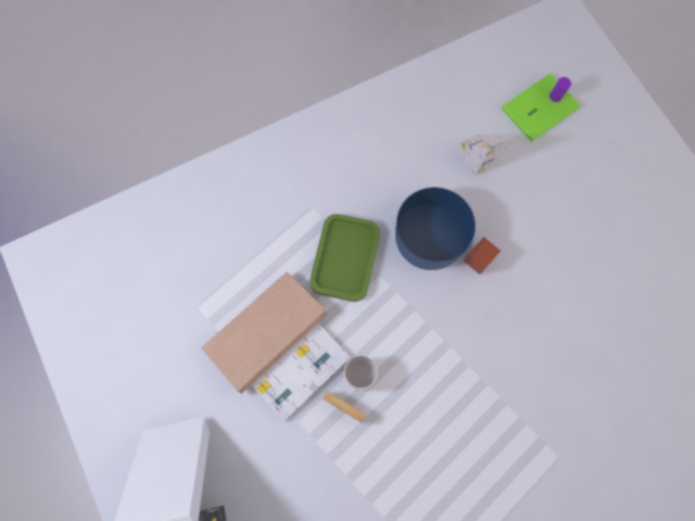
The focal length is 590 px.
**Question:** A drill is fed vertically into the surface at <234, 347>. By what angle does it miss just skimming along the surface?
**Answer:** Roughly 79 deg.

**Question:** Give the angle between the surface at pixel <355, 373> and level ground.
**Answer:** Roughly 0 deg.

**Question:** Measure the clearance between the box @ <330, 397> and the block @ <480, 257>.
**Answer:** Roughly 29 cm.

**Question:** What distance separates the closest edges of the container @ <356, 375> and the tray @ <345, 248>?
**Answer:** Roughly 9 cm.

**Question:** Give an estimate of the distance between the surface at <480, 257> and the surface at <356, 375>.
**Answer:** Roughly 26 cm.

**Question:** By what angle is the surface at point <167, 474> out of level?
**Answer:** Roughly 54 deg.

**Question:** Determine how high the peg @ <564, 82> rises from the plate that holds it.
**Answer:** Roughly 4 cm.

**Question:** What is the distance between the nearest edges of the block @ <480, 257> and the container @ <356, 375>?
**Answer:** Roughly 23 cm.

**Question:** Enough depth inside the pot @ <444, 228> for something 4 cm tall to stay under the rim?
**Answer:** Yep.

